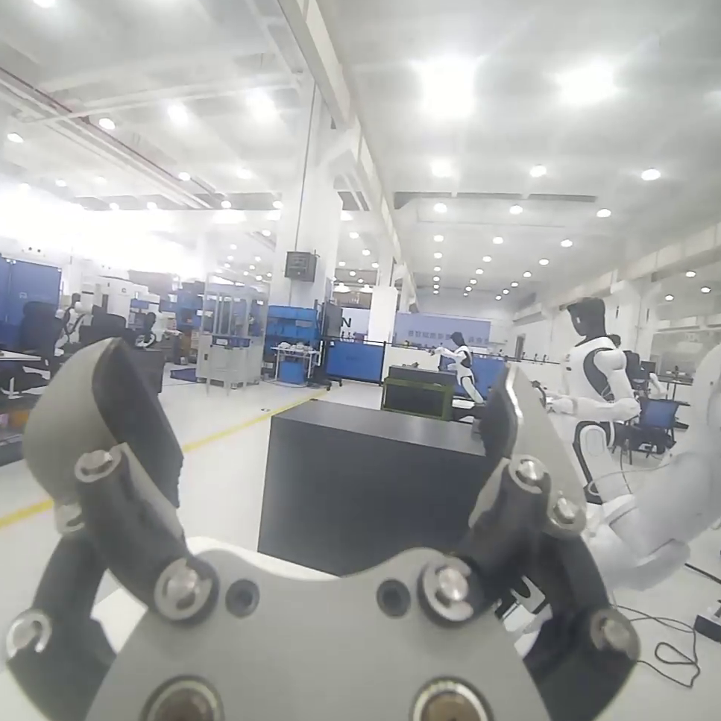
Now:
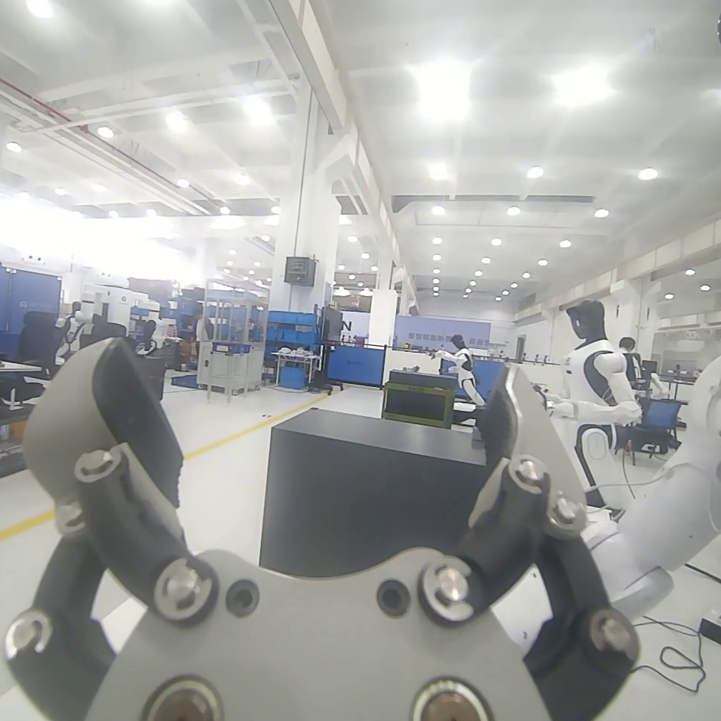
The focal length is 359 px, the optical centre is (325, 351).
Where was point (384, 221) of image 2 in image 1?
[385, 217]
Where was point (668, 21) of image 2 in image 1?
[673, 22]
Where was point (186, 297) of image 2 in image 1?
[186, 291]
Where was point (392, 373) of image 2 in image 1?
[391, 369]
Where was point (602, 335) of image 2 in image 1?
[602, 332]
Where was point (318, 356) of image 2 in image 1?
[317, 351]
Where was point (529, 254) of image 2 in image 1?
[530, 253]
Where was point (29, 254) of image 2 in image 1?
[29, 246]
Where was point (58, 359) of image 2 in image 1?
[57, 350]
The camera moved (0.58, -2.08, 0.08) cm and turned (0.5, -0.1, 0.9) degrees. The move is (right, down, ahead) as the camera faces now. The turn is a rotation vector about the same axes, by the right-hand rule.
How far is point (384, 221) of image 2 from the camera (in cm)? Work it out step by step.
In image 1: (385, 217)
Lens distortion: small
Corrected for the turn = (385, 217) rotated by (-0.5, 0.1, -0.9) degrees = (383, 220)
Disparity in x = 383 − 384 = -1 px, too small to triangulate
Depth ≈ 795.1 cm
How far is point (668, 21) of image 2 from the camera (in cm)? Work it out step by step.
In image 1: (673, 22)
Lens distortion: too large to triangulate
Depth ≈ 368.9 cm
